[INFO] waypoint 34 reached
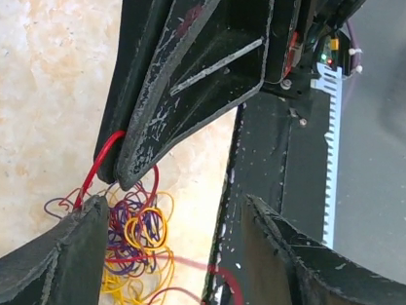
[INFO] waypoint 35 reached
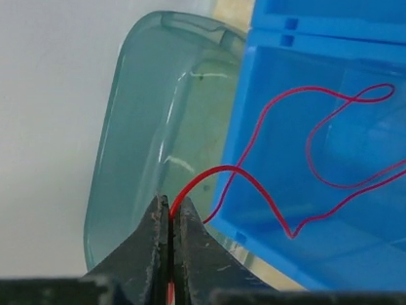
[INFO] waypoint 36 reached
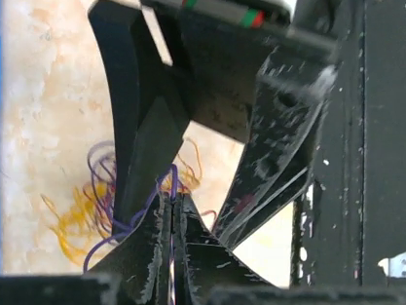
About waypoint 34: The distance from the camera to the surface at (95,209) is 13 centimeters.
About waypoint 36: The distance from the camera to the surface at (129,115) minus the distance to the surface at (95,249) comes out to -19 centimeters.
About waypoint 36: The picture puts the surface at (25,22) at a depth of 42 centimeters.
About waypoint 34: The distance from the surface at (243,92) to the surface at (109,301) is 29 centimeters.
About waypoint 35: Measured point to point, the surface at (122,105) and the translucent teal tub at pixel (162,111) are 6 centimeters apart.
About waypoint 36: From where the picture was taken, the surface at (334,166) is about 44 centimeters away.
